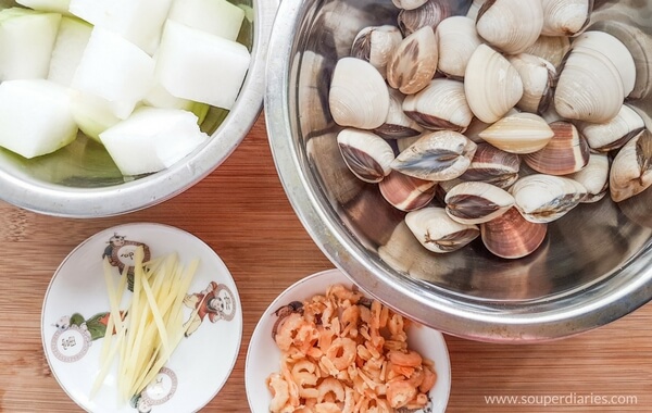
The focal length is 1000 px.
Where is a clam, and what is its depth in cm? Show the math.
Pixel: (436, 157)
Edge pixels: (391, 166), (476, 147)
Apparent size = √((476 - 391)² + (166 - 147)²) = 87 px
True size ≈ 4.1 cm
Distance = focal length · true size / apparent size = 1000 · 4.1 / 87 = 47.1 cm
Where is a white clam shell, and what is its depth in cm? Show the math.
Pixel: (491, 85)
Edge pixels: (485, 45), (497, 120)
Apparent size = √((497 - 485)² + (120 - 45)²) = 76 px
True size ≈ 3.6 cm
Distance = focal length · true size / apparent size = 1000 · 3.6 / 76 = 47.4 cm
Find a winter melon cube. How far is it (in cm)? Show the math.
Pixel: (152, 139)
Edge pixels: (108, 150), (198, 128)
Apparent size = √((198 - 108)² + (150 - 128)²) = 93 px
True size ≈ 4.5 cm
Distance = focal length · true size / apparent size = 1000 · 4.5 / 93 = 48.4 cm
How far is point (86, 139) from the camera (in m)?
0.523
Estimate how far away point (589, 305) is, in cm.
46.3
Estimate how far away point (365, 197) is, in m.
0.505
